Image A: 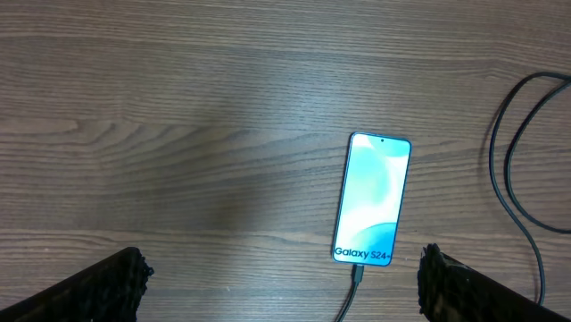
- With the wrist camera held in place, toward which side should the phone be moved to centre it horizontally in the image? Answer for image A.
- left
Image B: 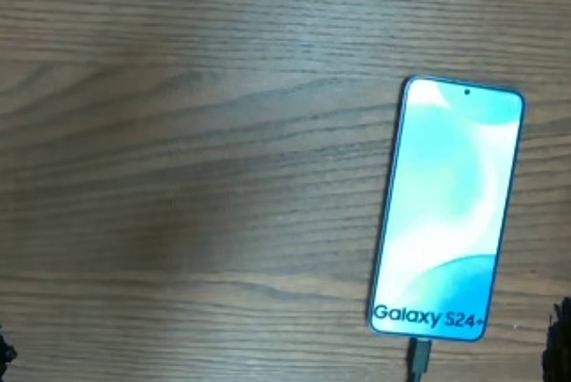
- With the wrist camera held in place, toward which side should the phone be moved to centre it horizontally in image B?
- left
